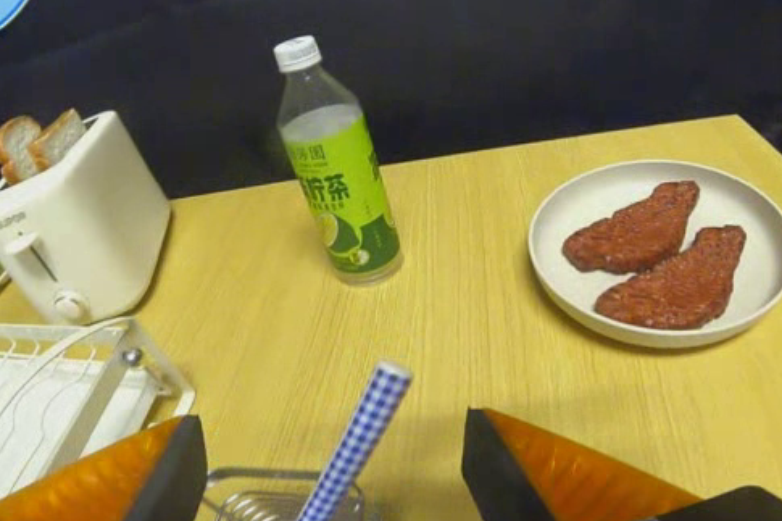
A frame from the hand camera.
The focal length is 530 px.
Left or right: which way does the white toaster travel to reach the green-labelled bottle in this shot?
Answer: right
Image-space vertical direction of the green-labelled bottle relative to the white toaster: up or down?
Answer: up
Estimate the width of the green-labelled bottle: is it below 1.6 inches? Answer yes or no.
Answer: no
